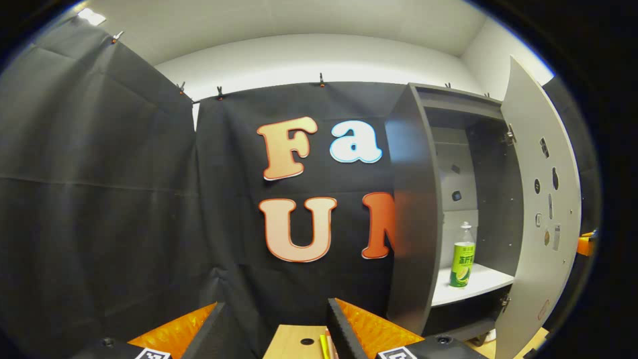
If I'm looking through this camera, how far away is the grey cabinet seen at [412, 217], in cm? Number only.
61.1
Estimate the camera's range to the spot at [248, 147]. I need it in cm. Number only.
98.1
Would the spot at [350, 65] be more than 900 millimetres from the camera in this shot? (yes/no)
Yes.
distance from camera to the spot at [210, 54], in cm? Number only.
171.3
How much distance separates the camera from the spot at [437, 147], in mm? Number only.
794
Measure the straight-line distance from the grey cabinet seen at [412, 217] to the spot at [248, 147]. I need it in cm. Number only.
78.4
